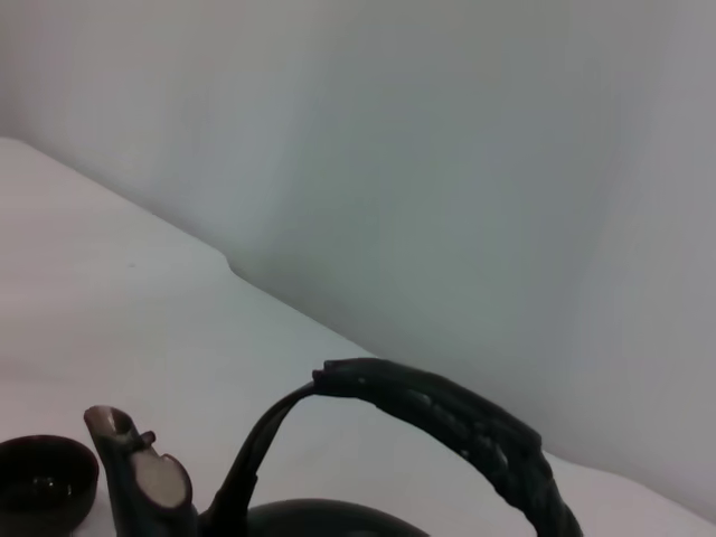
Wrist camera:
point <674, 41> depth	39.9 cm
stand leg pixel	not found
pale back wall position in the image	<448, 168>
